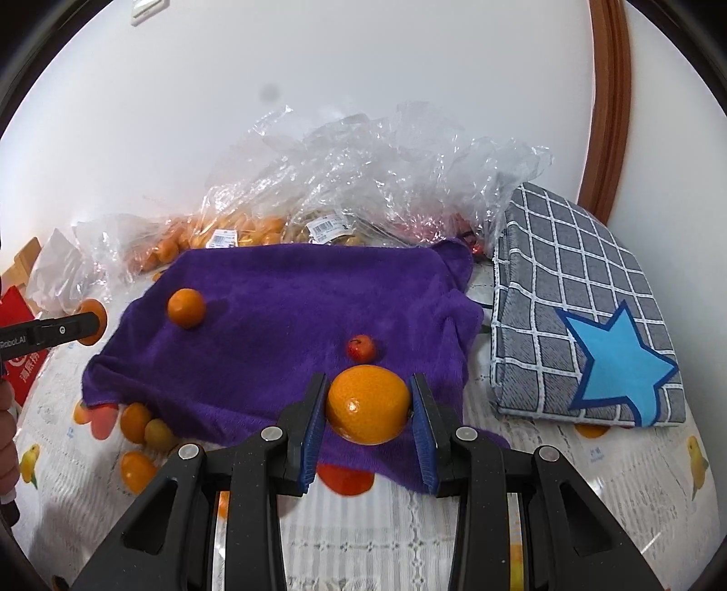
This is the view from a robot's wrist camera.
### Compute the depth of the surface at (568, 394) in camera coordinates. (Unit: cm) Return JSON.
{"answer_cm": 16.4}

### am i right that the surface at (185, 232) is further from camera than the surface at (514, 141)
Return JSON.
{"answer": true}

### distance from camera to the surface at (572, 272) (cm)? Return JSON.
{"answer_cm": 25.3}

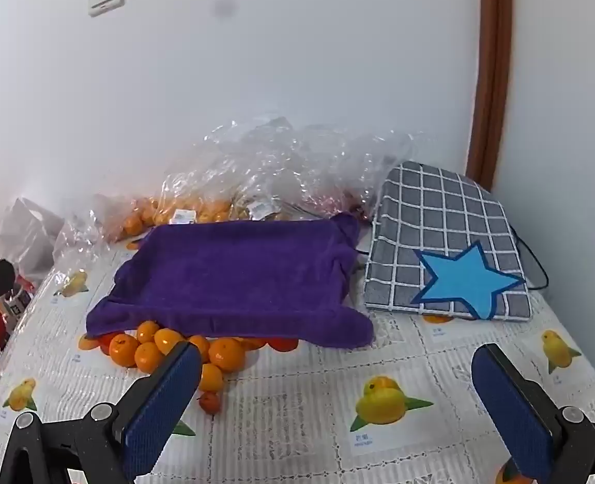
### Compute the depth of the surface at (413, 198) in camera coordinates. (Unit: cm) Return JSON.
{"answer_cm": 52.1}

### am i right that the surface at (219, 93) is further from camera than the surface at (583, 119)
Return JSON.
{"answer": true}

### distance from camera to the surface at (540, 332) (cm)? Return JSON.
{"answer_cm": 31.9}

